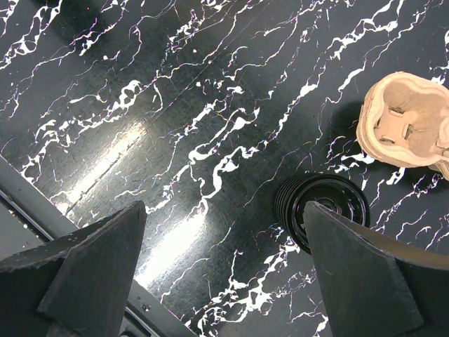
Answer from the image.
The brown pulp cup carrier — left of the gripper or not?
no
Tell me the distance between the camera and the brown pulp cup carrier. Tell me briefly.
About 0.368 metres.
